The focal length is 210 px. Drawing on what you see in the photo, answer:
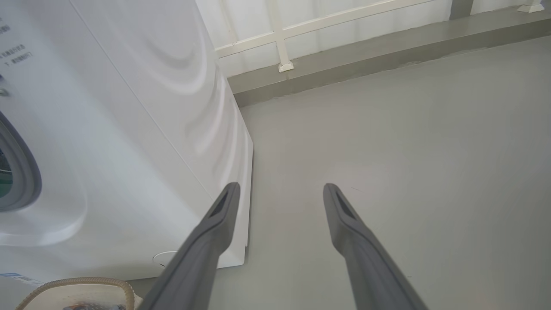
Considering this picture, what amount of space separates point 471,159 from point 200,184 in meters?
0.639

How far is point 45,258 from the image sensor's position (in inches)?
15.60

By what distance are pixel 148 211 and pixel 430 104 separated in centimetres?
85.9

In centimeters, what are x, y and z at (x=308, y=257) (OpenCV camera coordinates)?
(7.3, 18.6, 45.3)

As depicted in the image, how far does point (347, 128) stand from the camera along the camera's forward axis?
0.729m

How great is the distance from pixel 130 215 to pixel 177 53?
0.888 ft

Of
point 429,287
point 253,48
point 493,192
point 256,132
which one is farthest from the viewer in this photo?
point 253,48

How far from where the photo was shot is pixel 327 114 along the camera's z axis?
823mm

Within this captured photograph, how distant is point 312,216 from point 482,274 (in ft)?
1.068

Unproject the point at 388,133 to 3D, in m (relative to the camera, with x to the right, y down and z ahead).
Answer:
(0.359, -0.116, 0.659)

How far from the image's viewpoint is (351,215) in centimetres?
8.7

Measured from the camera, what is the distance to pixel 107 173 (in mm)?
246

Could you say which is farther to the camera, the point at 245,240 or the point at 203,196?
the point at 245,240

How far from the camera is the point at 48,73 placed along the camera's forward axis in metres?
0.167

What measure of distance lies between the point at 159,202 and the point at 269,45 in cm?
103.7

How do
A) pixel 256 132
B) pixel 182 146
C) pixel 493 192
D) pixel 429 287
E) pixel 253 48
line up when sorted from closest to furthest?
pixel 182 146 < pixel 429 287 < pixel 493 192 < pixel 256 132 < pixel 253 48

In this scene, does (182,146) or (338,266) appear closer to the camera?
(182,146)

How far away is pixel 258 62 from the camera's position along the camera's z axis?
3.670 ft

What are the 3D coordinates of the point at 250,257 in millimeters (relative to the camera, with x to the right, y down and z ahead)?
(-54, 200, 486)

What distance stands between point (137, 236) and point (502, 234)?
0.657 metres

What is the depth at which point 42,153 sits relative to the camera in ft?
0.805

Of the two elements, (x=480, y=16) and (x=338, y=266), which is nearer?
(x=338, y=266)

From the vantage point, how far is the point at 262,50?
1075 millimetres
